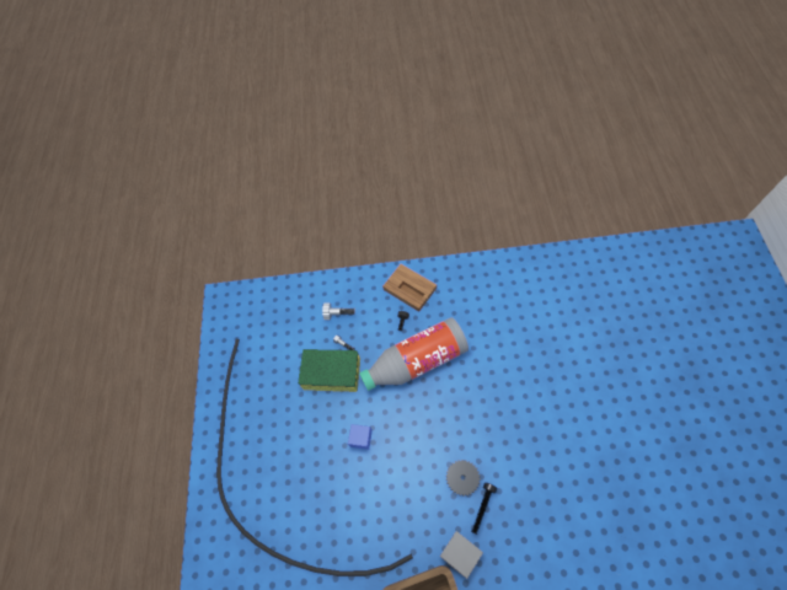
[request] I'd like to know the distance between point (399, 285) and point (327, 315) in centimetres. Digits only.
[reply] 12.7
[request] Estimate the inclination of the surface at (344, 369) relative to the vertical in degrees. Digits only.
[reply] 90
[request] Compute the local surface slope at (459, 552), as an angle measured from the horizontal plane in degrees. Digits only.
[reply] 0
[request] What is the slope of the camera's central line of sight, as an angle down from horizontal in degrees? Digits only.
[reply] 63
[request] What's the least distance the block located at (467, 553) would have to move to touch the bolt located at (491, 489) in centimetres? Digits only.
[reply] 1.1
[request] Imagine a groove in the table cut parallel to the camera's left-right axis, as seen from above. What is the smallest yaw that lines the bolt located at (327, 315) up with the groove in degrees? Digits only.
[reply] 1
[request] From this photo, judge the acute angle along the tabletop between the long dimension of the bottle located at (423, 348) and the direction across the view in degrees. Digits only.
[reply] 26
